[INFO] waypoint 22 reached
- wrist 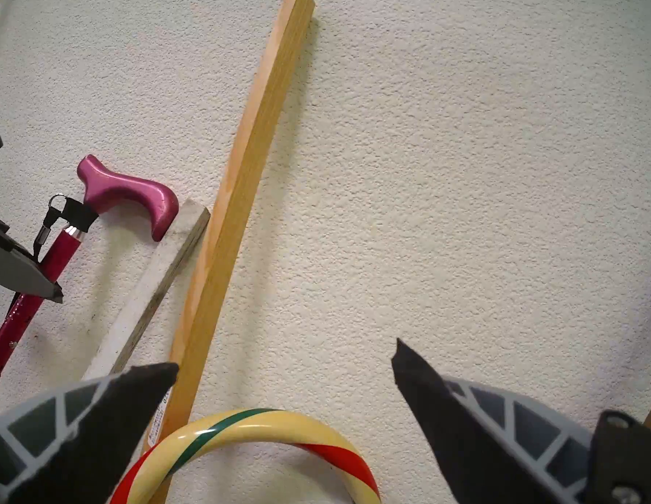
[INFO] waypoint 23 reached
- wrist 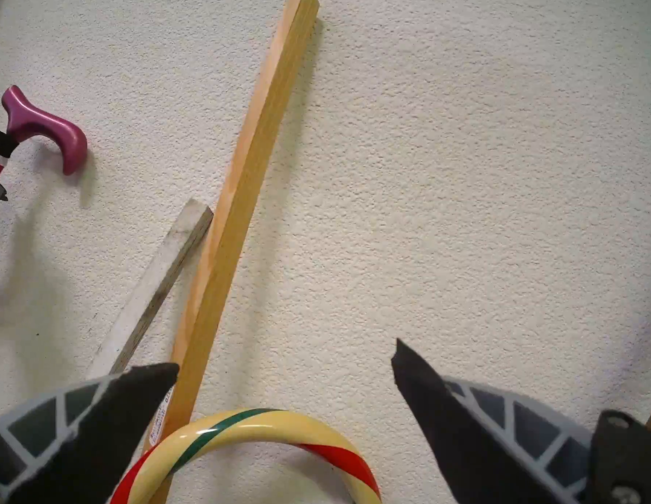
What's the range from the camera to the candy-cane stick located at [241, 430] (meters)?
0.208
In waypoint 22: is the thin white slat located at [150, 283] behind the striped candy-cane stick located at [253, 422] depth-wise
yep
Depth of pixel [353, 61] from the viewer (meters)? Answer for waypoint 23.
0.275
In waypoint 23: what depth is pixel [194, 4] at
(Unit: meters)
0.303
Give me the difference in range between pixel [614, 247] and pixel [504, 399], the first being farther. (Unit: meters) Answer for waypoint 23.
0.155
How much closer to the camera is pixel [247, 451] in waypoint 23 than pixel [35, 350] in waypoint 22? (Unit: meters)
0.042
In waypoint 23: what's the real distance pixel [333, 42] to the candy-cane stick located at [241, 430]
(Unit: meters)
0.294
